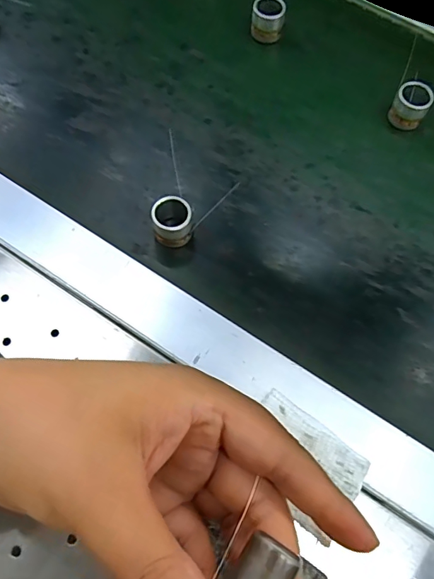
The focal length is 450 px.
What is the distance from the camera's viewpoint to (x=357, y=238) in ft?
1.00

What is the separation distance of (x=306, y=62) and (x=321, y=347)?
24.0cm

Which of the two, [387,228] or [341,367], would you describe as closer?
[341,367]

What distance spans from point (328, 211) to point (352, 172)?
0.127 ft

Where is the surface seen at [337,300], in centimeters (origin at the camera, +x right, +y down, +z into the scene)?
(7.6, 0.7, 28.5)

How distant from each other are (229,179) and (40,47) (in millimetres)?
190

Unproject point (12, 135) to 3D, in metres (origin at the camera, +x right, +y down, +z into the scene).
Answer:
(-0.147, -0.111, 0.331)

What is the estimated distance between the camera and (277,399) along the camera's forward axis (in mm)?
250

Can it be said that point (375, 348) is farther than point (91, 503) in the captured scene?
Yes

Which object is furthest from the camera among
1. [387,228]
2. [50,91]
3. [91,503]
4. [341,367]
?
[50,91]

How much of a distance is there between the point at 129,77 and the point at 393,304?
0.850 ft

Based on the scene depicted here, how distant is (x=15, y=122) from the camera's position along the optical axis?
337 mm

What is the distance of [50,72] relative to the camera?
35.2 centimetres

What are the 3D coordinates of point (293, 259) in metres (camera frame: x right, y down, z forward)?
(0.051, -0.020, 0.298)

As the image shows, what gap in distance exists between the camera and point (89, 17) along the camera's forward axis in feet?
1.24

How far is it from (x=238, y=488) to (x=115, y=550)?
53mm

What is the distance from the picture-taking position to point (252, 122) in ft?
1.12

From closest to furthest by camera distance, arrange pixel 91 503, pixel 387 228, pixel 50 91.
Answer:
pixel 91 503 → pixel 387 228 → pixel 50 91

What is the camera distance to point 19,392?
0.15 meters

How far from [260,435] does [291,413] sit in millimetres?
92

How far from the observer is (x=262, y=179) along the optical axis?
0.32m

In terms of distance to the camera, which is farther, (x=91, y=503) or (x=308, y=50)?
(x=308, y=50)

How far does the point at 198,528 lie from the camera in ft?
0.60
